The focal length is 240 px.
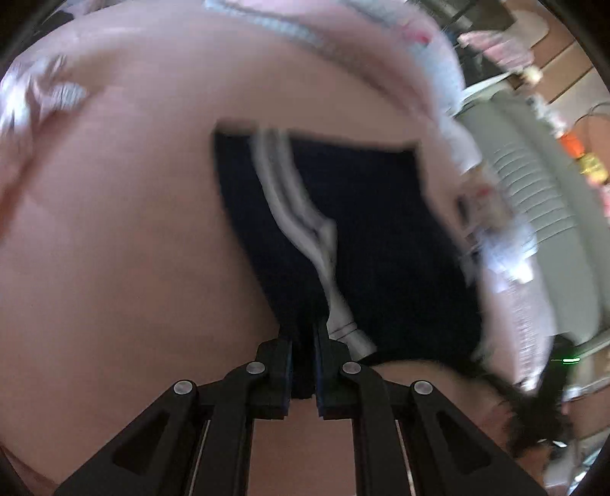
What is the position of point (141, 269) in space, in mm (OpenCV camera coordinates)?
(-98, 6, 117)

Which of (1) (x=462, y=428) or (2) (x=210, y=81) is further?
(2) (x=210, y=81)

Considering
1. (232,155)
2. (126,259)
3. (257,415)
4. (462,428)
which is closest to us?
(462,428)

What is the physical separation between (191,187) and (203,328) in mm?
102

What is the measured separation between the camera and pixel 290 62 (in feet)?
1.17

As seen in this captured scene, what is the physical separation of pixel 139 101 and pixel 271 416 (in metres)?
0.28

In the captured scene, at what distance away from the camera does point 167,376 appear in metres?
0.10

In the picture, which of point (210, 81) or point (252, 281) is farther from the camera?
point (210, 81)

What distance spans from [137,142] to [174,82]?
124 millimetres

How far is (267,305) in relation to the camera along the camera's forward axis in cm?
14.9

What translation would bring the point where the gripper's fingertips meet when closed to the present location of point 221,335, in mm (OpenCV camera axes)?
(-48, 11, -3)

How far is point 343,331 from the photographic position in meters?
0.16

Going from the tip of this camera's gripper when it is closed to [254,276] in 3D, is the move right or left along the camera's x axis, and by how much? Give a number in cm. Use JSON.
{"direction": "left", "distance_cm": 3.1}

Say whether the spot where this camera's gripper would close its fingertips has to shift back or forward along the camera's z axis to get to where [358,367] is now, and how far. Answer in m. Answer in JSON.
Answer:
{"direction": "back", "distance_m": 0.050}

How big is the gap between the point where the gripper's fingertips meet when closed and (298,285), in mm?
25

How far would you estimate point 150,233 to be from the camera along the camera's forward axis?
0.420ft

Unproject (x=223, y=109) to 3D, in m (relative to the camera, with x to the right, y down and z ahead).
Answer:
(-0.086, -0.162, 0.207)

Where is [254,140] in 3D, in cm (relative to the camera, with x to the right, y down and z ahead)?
(-4.6, -11.2, 19.8)

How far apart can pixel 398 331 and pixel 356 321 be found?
0.162ft

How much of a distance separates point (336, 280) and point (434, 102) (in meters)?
0.77

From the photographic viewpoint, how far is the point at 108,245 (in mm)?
109

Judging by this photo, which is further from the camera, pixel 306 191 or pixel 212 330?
pixel 306 191

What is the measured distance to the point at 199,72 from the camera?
21.7 centimetres

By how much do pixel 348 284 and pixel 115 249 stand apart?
0.17 metres

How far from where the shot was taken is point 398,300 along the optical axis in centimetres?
19.7

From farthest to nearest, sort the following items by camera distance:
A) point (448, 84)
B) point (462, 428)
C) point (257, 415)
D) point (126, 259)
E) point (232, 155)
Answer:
point (448, 84) → point (232, 155) → point (126, 259) → point (257, 415) → point (462, 428)

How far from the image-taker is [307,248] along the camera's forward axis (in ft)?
0.55
